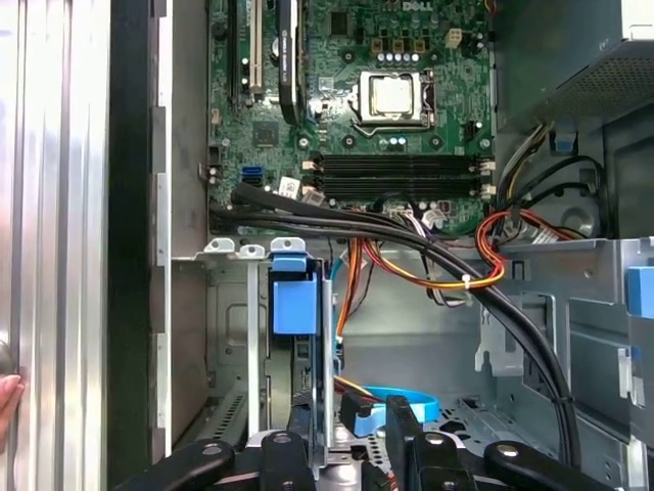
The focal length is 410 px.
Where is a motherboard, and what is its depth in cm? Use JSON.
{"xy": [348, 102], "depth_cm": 34.7}
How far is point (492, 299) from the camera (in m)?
0.262
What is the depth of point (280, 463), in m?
0.094
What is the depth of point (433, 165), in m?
0.342
